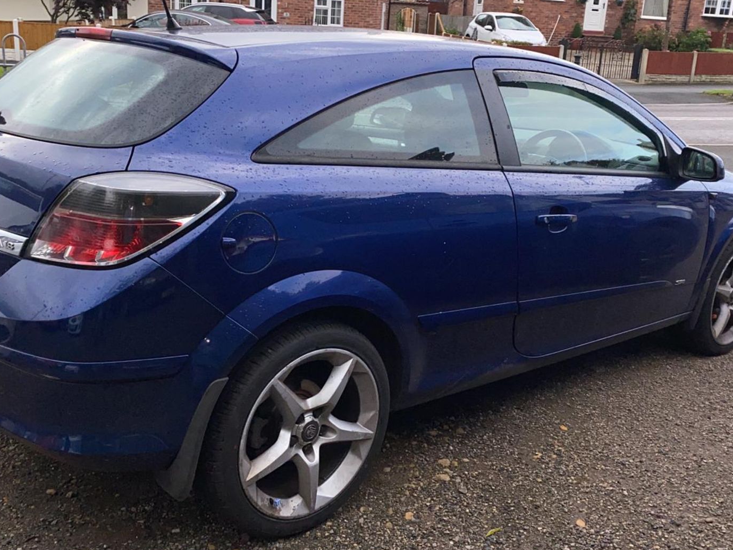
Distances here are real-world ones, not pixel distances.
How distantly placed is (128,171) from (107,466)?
0.90 m

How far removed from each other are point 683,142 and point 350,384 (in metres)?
2.48

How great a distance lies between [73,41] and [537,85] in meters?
1.97

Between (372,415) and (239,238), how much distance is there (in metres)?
0.92

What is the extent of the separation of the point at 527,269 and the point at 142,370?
1.68 m

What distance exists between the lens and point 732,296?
478 centimetres

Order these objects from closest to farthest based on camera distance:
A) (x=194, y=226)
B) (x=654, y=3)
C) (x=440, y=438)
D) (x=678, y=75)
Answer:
(x=194, y=226), (x=440, y=438), (x=678, y=75), (x=654, y=3)

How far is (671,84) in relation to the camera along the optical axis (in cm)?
2881

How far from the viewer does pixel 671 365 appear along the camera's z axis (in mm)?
4694

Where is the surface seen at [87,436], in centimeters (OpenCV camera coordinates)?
(-83, 48, 242)

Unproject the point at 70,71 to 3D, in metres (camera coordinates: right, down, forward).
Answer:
(-1.08, -0.74, 2.97)

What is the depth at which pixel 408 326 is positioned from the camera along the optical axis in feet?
9.92

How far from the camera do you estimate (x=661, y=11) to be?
40.0m

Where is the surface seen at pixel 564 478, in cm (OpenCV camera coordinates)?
(83, 85, 338)

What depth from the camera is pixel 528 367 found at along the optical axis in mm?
3701

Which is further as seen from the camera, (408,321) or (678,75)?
(678,75)

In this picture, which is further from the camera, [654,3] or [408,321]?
[654,3]

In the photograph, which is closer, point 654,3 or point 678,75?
point 678,75

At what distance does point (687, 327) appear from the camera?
4.67 m

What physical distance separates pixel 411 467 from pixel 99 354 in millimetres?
1545

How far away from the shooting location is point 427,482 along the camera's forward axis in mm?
3295

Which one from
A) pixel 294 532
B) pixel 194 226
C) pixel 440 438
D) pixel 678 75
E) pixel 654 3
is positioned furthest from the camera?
pixel 654 3

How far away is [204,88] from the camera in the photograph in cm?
266
